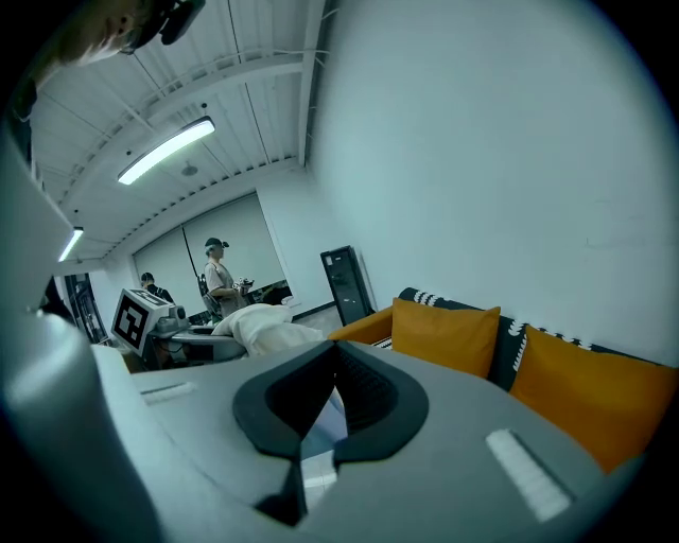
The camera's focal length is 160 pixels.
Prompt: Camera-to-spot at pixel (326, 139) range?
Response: 1.600 metres

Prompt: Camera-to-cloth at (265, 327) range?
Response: 0.180 metres

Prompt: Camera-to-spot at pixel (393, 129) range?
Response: 0.715 metres

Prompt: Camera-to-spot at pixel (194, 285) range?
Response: 2.730 metres

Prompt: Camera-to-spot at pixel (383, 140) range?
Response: 0.826 metres

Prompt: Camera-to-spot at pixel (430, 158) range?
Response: 0.598 metres

